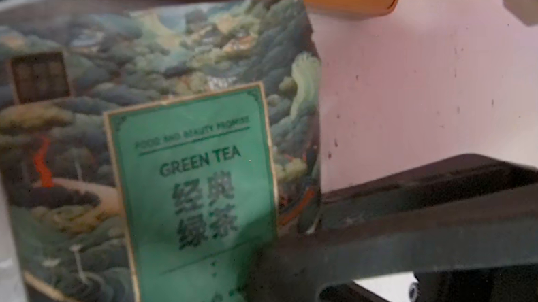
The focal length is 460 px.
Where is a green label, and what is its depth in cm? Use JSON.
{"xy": [191, 150], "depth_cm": 9.7}
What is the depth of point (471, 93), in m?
0.292
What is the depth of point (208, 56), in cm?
9.8
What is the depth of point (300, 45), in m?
0.111
